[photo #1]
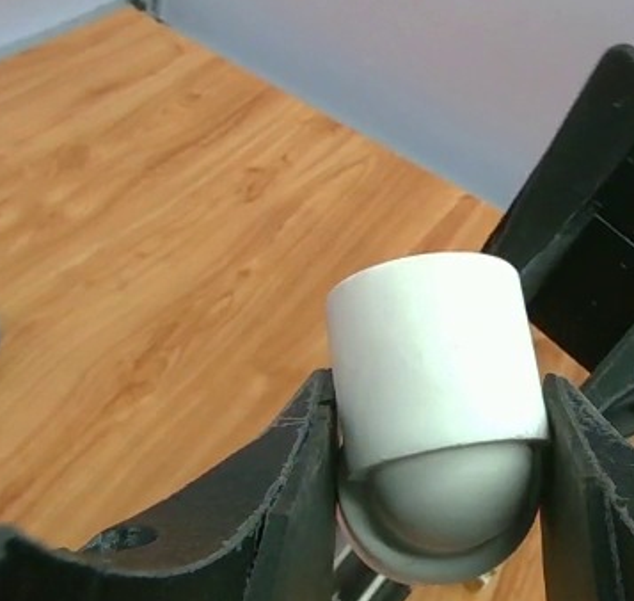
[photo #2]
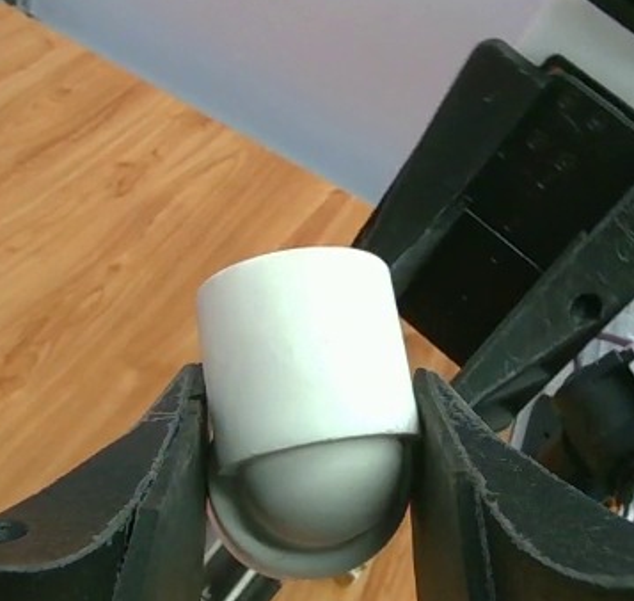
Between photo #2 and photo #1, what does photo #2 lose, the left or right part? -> Left.
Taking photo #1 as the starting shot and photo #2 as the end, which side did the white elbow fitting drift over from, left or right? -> Right.
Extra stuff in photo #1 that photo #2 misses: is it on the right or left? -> Left.
